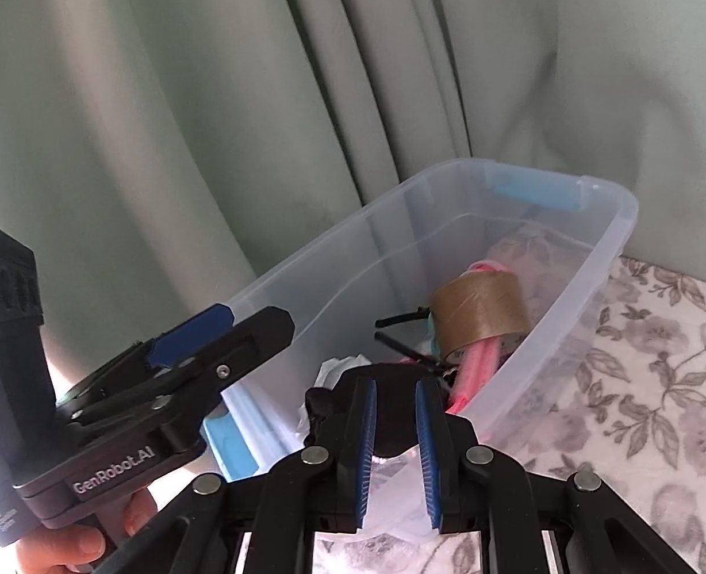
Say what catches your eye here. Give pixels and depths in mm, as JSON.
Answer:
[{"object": "floral cloth", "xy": [672, 435], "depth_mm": 184}]

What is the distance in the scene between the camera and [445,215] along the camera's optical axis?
0.353 metres

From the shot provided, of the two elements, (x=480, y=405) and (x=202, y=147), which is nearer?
(x=480, y=405)

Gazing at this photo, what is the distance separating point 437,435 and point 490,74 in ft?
1.269

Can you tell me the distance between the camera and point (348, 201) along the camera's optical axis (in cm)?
36.9

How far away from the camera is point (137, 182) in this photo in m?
0.205

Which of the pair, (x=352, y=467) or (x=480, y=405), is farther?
(x=480, y=405)

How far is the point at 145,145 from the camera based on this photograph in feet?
0.641

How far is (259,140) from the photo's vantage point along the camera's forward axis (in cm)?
29.5

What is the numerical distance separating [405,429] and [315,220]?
236 millimetres

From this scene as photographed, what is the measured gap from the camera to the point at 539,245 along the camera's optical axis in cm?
30.5

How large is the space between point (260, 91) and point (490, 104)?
256 mm

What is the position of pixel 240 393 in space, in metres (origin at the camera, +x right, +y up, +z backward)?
(-0.067, -0.061, -0.192)

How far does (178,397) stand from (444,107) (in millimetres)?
374

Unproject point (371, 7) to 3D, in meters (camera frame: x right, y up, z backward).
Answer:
(0.009, 0.278, -0.269)

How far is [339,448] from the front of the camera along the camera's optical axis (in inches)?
3.23

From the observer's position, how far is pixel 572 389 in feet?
0.880
